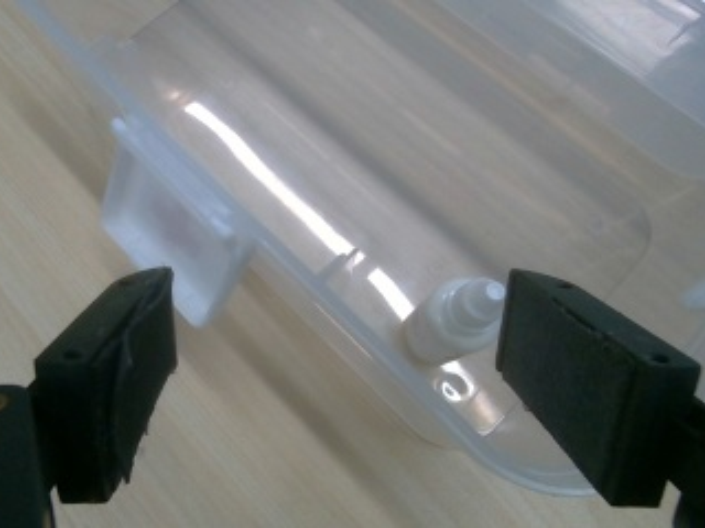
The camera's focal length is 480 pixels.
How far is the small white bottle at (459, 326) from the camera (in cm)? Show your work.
Real size ≈ 2.8 cm
Endpoints: (444, 286), (470, 353)
Size in pixels = √((470 − 444)² + (353 − 286)²) = 72 px
Depth = focal length × real size / size in pixels = 480 × 2.8 / 72 = 18.7 cm
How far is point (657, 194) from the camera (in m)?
0.265
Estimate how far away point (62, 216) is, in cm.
26.6
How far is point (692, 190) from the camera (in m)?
0.265
